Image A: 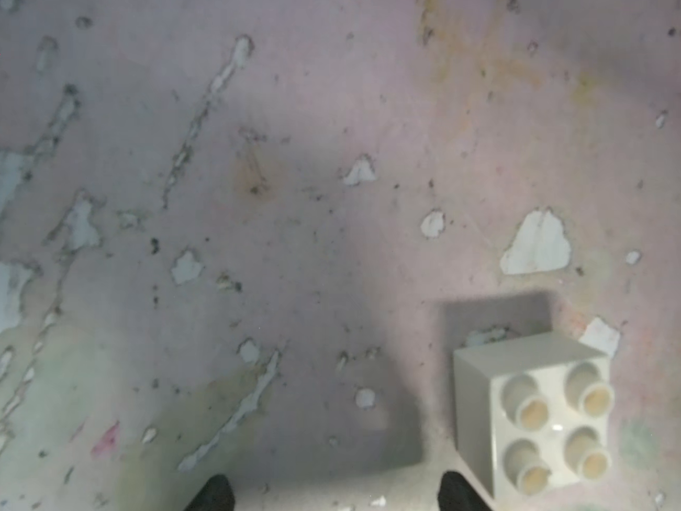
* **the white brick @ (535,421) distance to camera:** 82 millimeters
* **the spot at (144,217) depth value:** 83 millimeters
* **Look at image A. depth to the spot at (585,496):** 111 millimeters
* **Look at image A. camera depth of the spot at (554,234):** 99 millimeters
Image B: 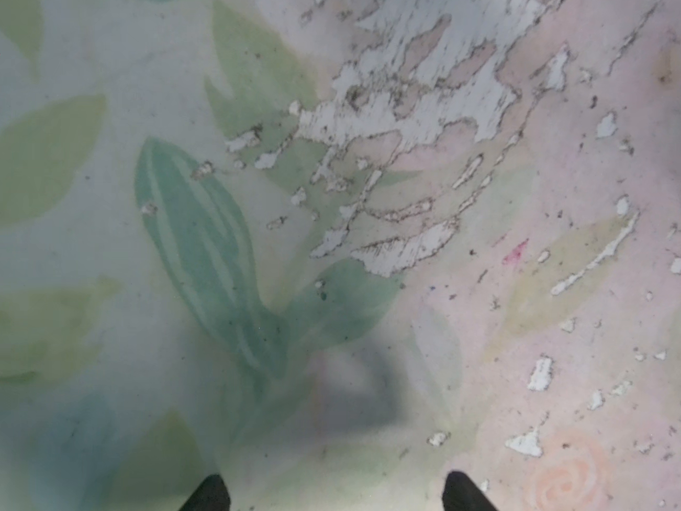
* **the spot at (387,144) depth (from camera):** 98 millimeters
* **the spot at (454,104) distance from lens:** 101 millimeters
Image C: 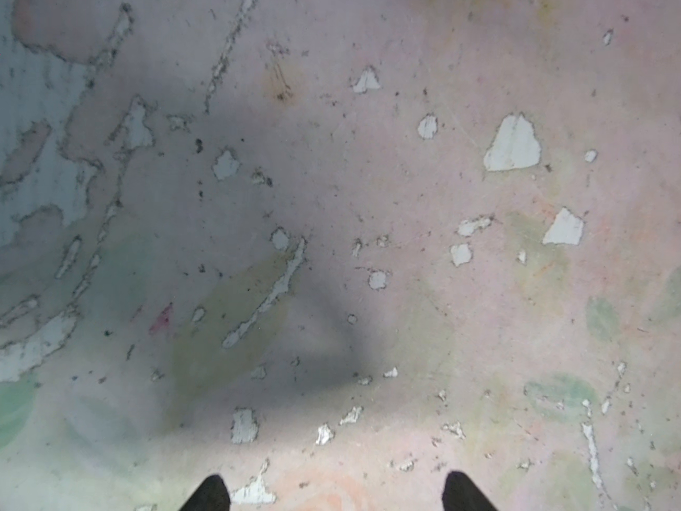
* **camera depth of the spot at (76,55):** 93 millimeters
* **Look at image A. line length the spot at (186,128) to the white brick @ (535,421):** 103 millimeters
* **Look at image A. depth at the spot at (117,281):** 83 millimeters
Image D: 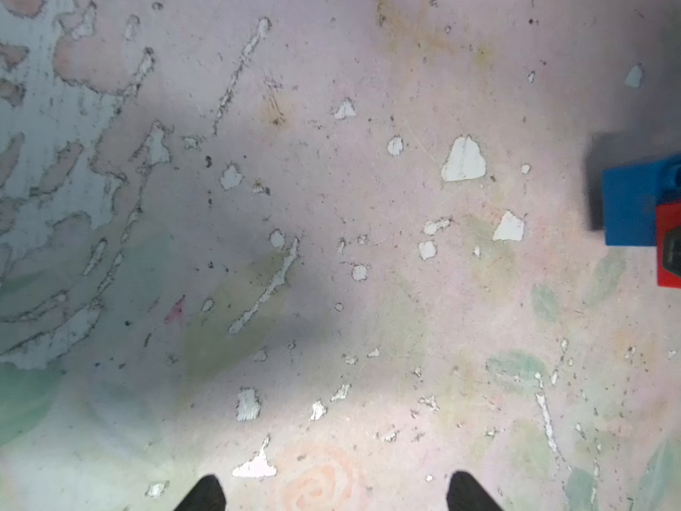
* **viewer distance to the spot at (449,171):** 147 millimeters
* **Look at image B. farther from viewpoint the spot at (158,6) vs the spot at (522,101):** the spot at (522,101)
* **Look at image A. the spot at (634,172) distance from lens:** 100 millimeters
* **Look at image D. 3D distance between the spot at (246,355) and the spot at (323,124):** 84 millimeters
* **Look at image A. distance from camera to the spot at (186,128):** 82 millimeters
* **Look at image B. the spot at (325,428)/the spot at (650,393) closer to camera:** the spot at (325,428)
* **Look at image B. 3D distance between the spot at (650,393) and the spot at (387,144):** 134 millimeters
